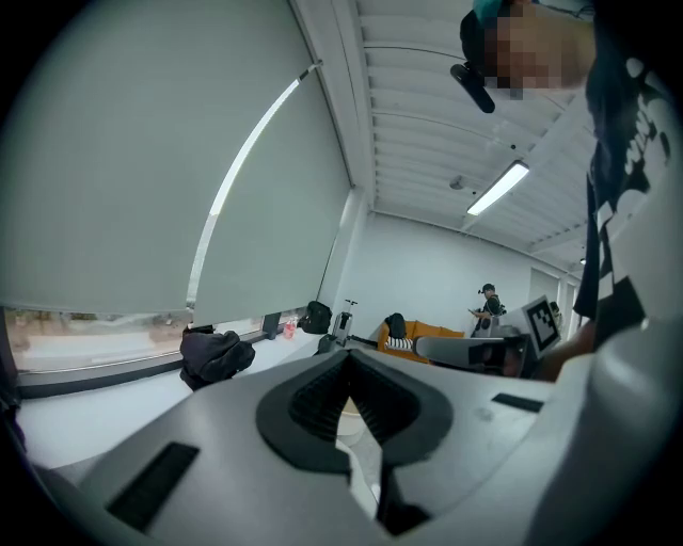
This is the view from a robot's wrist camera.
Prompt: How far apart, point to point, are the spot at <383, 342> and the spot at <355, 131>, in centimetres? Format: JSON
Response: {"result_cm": 292}

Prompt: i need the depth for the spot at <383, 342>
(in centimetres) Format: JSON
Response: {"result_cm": 242}

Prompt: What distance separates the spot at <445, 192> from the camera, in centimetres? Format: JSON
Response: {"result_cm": 235}

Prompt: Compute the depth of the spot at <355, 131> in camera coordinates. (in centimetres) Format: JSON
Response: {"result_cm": 145}

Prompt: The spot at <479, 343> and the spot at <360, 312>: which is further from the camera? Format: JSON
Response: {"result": "spot at <360, 312>"}

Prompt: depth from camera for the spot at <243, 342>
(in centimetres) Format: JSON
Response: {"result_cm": 83}

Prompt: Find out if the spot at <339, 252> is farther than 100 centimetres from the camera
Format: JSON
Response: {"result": true}

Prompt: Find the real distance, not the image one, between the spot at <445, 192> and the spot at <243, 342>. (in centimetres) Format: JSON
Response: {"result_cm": 333}

